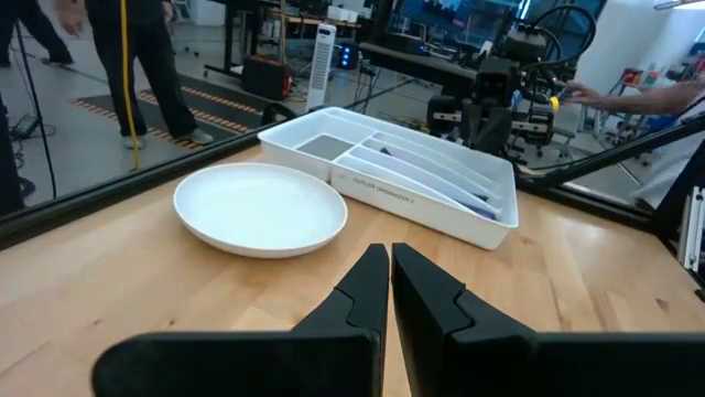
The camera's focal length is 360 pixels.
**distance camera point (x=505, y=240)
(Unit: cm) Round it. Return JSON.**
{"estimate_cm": 52}

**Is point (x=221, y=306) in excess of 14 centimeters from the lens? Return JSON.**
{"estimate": true}

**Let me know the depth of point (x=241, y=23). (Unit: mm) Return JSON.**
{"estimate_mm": 3703}

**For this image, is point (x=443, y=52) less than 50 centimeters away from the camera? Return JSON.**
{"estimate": false}

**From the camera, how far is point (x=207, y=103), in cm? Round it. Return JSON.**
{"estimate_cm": 311}

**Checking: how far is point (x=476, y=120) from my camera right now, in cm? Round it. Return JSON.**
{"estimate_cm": 55}

